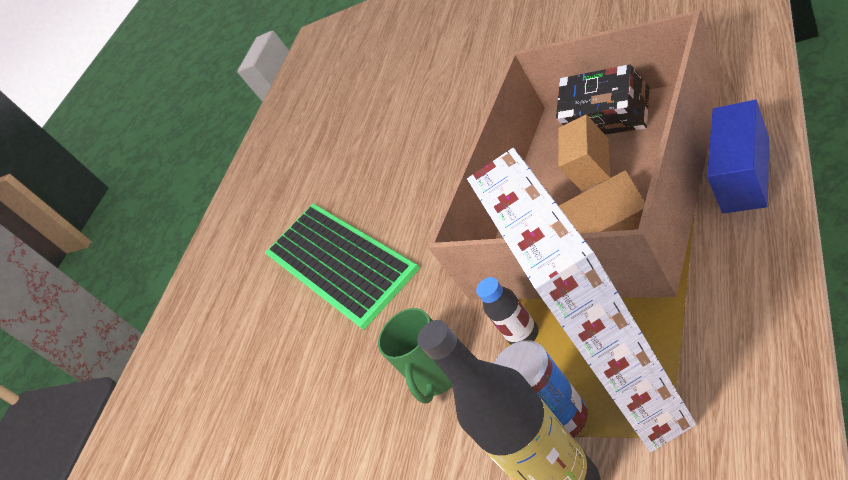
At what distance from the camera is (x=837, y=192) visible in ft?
5.870

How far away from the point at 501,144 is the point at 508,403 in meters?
0.574

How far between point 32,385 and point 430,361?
8.864 feet

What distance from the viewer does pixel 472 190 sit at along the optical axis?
113.4 centimetres

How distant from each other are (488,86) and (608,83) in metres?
0.363

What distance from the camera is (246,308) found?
1.403 metres

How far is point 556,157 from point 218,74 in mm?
3489

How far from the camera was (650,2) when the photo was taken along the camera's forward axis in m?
1.370

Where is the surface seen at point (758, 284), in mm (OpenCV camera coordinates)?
(383, 51, 898)

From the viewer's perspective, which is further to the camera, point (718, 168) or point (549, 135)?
point (549, 135)

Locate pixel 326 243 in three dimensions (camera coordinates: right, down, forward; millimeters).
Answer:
(-171, 6, 1374)

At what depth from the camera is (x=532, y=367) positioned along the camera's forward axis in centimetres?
83.0

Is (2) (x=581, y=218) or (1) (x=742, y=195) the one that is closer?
(1) (x=742, y=195)

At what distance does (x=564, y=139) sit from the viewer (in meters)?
1.086

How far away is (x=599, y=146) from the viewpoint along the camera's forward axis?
1080 mm

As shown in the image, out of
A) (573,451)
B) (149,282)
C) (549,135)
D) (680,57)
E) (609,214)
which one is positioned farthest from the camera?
(149,282)

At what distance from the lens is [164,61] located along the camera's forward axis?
5001 mm
